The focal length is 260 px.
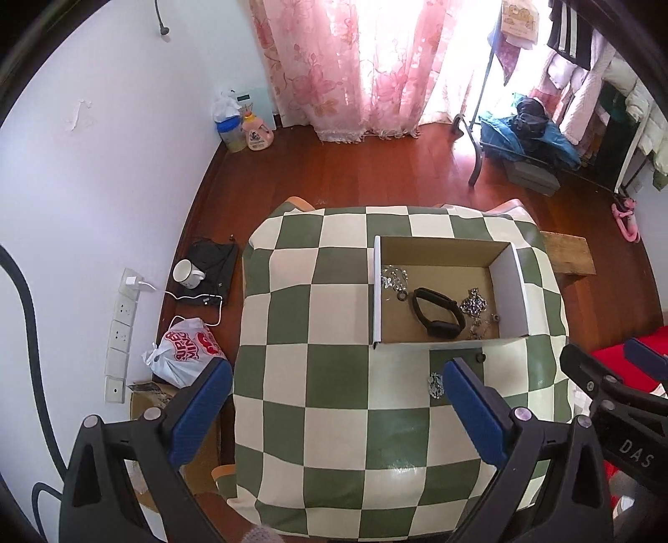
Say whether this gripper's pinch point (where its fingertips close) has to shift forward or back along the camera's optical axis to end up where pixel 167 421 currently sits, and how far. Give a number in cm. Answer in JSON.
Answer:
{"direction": "back", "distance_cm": 7.0}

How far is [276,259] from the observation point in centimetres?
39.3

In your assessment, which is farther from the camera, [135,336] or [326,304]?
[135,336]

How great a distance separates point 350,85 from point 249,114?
1.671 feet

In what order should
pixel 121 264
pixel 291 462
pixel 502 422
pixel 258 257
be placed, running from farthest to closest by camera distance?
pixel 121 264
pixel 258 257
pixel 291 462
pixel 502 422

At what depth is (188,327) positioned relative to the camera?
728 millimetres

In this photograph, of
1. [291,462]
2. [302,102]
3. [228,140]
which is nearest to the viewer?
[291,462]

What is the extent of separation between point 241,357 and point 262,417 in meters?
0.099

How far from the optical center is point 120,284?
1.980 ft

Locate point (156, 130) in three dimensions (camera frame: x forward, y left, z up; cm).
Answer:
(67.0, 68.7, 59.0)

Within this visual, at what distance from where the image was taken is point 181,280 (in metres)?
0.818

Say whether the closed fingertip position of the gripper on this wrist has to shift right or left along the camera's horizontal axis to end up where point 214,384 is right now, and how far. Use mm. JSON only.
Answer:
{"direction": "left", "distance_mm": 47}

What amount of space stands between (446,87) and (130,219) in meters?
1.559

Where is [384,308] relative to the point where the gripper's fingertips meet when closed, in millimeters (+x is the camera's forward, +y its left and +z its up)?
(190, -62, 5)

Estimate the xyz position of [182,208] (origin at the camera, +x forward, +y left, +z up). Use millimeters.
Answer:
(932, 662, 330)

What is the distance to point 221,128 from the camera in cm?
106.7

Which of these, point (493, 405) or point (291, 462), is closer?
point (493, 405)

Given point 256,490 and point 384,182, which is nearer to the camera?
point 256,490

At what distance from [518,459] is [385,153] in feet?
4.145

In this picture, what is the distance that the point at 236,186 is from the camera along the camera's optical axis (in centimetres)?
109.9

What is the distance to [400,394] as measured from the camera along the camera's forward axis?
0.280m

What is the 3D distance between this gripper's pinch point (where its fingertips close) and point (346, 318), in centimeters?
19.2

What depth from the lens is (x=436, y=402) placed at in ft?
0.888

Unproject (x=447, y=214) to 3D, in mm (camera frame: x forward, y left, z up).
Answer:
(420, -203, 126)

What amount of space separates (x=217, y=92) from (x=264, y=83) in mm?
273

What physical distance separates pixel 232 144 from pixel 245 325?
1.218m

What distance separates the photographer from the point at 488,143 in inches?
35.67
